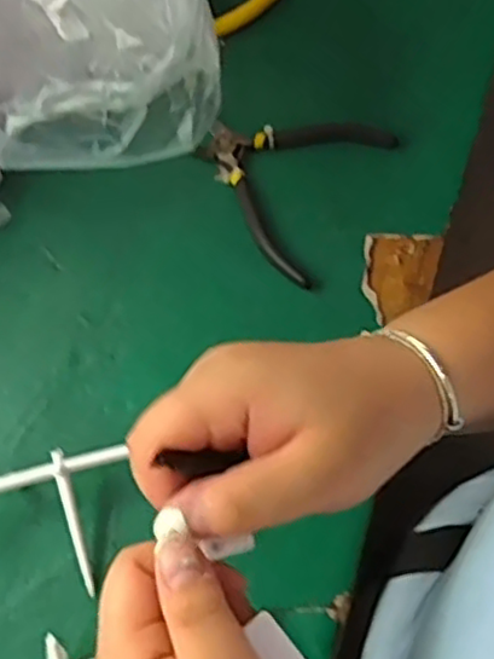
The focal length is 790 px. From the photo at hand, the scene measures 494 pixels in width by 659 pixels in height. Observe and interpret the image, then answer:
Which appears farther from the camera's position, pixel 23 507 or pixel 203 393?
pixel 23 507

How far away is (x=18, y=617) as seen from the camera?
1.316 ft

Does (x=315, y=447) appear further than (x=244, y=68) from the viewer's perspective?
No

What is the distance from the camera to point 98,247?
46.5cm

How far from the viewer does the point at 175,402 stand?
0.938 feet

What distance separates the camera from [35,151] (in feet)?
1.305

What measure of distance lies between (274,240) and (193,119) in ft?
0.309

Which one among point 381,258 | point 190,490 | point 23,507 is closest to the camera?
point 190,490

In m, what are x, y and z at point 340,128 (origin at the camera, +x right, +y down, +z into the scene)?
(0.058, -0.124, 0.486)

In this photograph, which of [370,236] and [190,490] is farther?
[370,236]

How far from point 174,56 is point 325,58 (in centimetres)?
17.7

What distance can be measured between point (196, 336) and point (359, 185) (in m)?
0.136

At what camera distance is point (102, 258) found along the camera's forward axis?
462 mm

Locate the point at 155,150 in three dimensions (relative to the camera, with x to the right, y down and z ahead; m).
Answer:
(-0.047, -0.091, 0.399)

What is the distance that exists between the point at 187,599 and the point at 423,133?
0.331m

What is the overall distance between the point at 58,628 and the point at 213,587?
166 millimetres

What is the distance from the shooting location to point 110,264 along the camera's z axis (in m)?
0.461

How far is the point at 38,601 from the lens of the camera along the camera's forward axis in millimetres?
403

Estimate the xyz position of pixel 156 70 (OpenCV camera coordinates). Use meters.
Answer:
(-0.042, -0.121, 0.367)

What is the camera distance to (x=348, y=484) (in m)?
0.284

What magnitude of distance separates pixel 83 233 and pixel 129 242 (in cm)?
2.8

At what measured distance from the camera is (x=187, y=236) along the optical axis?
0.464 meters

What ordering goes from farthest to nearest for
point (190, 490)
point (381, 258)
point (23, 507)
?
point (381, 258) > point (23, 507) > point (190, 490)
